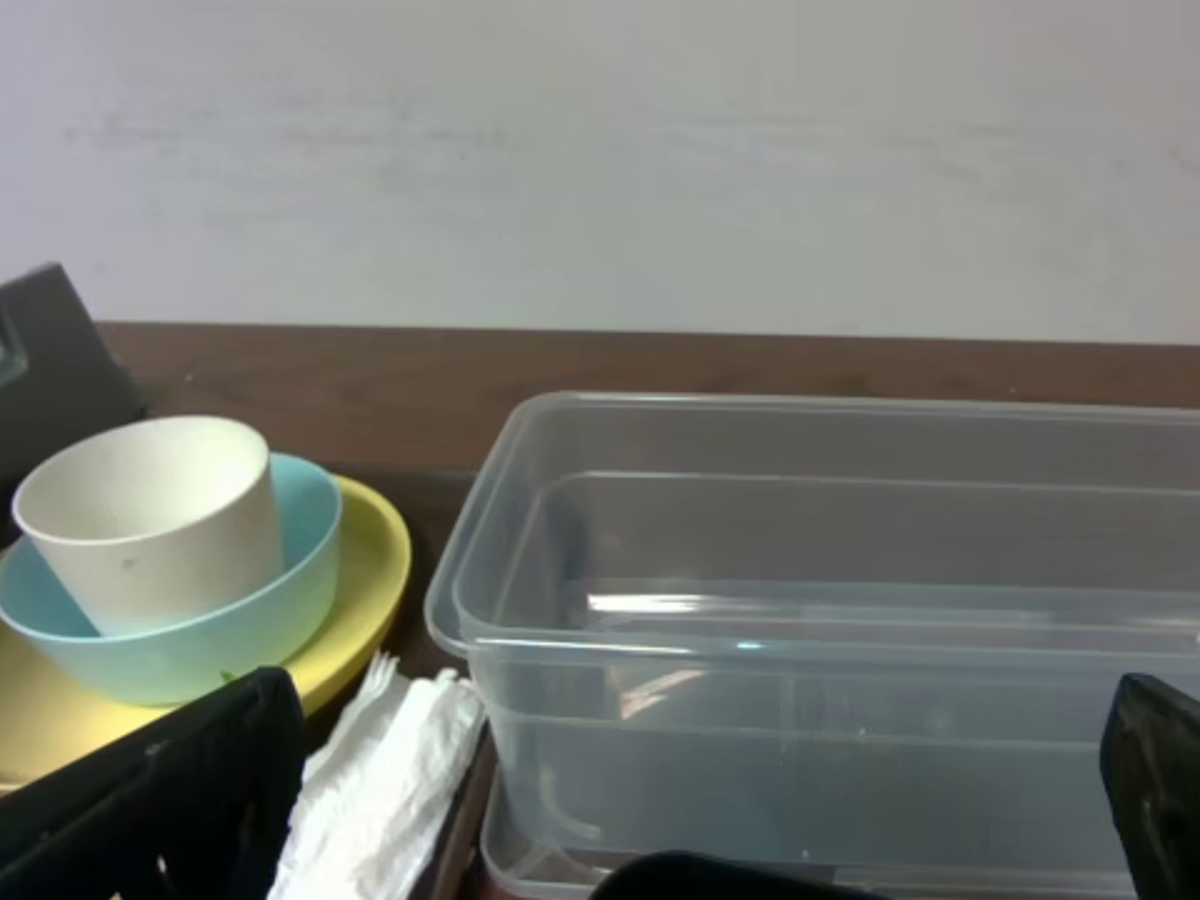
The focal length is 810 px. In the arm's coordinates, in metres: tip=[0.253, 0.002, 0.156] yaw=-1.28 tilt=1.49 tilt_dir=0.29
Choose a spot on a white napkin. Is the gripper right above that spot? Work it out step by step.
White napkin: pixel (386, 771)
Spot straight below the gripper: below the picture
Error right in the picture ≈ -0.101 m
Error up in the picture ≈ 0.105 m
Picture right, in the arm's axes = (cos(yaw), sin(yaw)) = (cos(-1.28), sin(-1.28)) = (0.287, -0.958)
Picture up, in the arm's axes = (-sin(yaw), cos(yaw)) = (0.958, 0.287)
Move = error right · picture right + error up · picture up = -0.101 · (0.287, -0.958) + 0.105 · (0.958, 0.287) = (0.072, 0.127) m
Goal = tip + move = (0.253, 0.002) + (0.072, 0.127) = (0.325, 0.129) m
Distance to move = √(0.072² + 0.127²) = 0.146 m
Lined up (within 0.02 m)? 0.146 ≥ 0.02, so no
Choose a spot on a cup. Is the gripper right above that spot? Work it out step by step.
Cup: pixel (146, 508)
Spot straight below the gripper: below the picture
Error right in the picture ≈ -0.225 m
Error up in the picture ≈ 0.203 m
Picture right, in the arm's axes = (cos(yaw), sin(yaw)) = (cos(-1.28), sin(-1.28)) = (0.287, -0.958)
Picture up, in the arm's axes = (-sin(yaw), cos(yaw)) = (0.958, 0.287)
Move = error right · picture right + error up · picture up = -0.225 · (0.287, -0.958) + 0.203 · (0.958, 0.287) = (0.130, 0.274) m
Goal = tip + move = (0.253, 0.002) + (0.130, 0.274) = (0.383, 0.276) m
Distance to move = √(0.130² + 0.274²) = 0.303 m
Lined up (within 0.02 m)? 0.303 ≥ 0.02, so no
